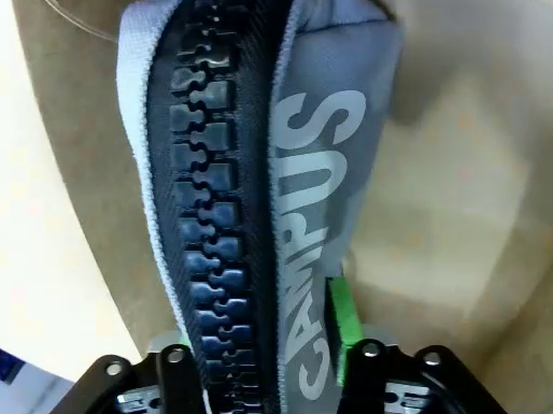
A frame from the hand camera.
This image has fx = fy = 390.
farthest of the spot at <540, 351> and the spot at <270, 337> - The spot at <540, 351>
farthest of the spot at <198, 307> and the spot at <66, 277> - The spot at <66, 277>
farthest of the spot at <14, 73> and the spot at <492, 29> - The spot at <492, 29>
